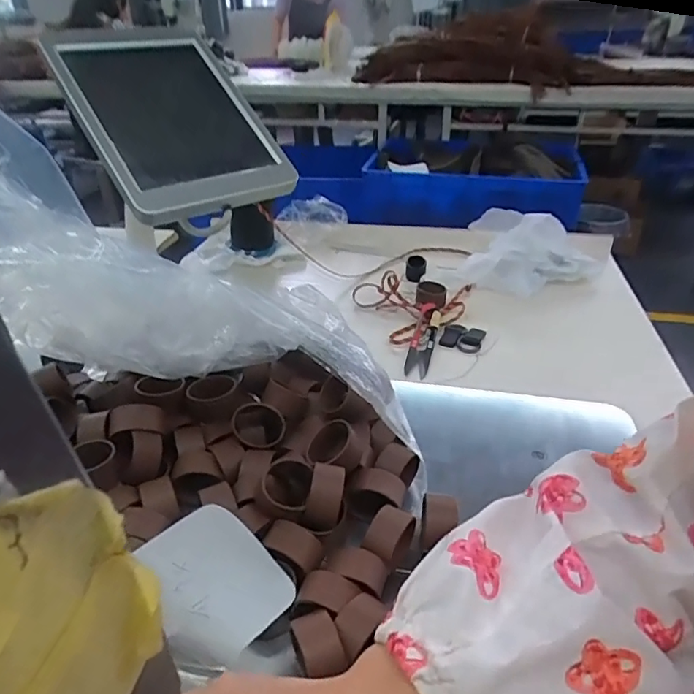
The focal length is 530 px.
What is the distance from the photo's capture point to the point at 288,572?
27.6cm

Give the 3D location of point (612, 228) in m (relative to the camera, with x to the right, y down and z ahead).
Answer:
(1.135, -0.508, 2.280)

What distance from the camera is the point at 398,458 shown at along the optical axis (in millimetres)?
341

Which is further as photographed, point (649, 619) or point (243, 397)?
point (243, 397)

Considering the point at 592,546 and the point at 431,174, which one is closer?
the point at 592,546

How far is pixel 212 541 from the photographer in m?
0.28

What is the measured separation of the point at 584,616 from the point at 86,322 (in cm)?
28.5

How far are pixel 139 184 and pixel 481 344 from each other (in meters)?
0.33

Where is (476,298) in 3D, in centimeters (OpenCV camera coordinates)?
(14.1, -5.3, 58.0)

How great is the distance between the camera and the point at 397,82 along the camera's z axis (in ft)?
7.45

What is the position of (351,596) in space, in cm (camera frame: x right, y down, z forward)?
(0.2, 12.4, 26.5)

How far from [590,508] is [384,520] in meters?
0.11

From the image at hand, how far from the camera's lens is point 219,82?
50.1 cm

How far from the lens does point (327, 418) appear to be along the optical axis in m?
0.36

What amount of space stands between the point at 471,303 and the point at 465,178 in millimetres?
1485

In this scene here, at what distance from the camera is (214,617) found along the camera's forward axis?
255mm

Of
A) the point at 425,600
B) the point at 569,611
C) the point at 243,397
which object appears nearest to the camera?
the point at 569,611

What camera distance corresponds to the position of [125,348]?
318mm

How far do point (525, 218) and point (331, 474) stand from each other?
443 mm

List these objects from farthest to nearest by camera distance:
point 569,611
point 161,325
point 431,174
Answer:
point 431,174, point 161,325, point 569,611

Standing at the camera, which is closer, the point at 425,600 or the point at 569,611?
the point at 569,611

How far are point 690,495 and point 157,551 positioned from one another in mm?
256

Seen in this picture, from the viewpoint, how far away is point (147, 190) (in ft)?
1.33
